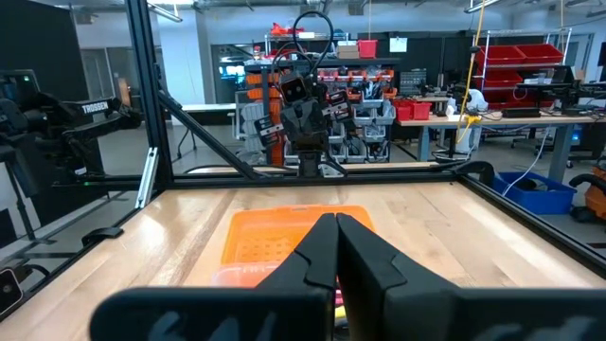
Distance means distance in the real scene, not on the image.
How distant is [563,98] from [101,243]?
12.620 feet

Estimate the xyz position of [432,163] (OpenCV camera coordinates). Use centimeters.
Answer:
(34.0, -2.3, 81.6)

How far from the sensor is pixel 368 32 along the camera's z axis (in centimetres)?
398.2

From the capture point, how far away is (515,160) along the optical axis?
3.25 m

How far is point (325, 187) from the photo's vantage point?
72.7 cm

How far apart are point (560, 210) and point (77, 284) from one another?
9.263 ft

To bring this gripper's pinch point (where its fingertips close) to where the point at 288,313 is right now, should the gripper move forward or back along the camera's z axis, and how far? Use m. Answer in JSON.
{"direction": "back", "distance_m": 0.074}

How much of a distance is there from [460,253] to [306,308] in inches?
18.64

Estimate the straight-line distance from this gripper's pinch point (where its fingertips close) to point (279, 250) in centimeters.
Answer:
36.8

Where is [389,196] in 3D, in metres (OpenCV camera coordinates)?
(0.182, 0.052, 0.654)

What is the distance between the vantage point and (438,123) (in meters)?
2.19

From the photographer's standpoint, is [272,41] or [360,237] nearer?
[360,237]

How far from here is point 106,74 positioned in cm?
414.8

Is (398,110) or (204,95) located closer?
(398,110)

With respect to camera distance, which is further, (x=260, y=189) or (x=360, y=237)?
(x=260, y=189)

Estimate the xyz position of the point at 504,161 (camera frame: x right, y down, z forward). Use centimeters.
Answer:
(211.1, -11.1, 322.2)

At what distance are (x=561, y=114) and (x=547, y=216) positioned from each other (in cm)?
88.2

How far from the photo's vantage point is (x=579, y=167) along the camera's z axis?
10.055ft

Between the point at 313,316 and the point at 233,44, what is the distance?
16.126 ft

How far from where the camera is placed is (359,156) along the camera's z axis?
2237 mm

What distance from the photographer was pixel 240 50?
4442 millimetres

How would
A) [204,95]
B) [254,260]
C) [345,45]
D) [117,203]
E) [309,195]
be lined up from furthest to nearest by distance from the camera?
[204,95]
[117,203]
[345,45]
[309,195]
[254,260]

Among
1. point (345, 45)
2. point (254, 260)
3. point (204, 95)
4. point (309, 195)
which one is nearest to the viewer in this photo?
point (254, 260)

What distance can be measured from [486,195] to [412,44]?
12.574 ft

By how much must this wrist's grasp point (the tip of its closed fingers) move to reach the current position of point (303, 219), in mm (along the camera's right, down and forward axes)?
(-12, 65, 434)

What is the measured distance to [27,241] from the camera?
2.13 m

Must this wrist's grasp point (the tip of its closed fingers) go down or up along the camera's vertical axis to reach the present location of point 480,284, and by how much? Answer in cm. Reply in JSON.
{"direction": "down", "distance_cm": 11.9}
